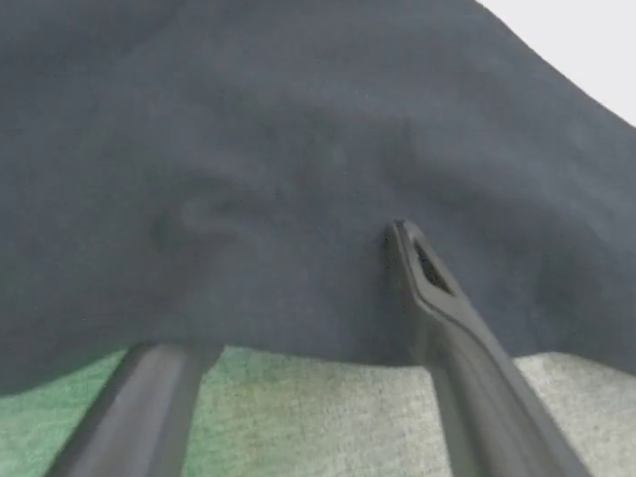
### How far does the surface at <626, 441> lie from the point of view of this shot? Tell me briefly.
It's 0.141 m away.

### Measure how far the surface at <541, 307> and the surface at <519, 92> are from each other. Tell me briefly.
approx 0.061 m

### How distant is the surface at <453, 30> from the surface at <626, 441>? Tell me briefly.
I'd say 0.135 m.

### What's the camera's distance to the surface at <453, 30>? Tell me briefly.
It's about 0.118 m away.

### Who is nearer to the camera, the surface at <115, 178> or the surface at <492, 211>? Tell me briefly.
the surface at <115, 178>

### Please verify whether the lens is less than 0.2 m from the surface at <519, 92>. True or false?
true

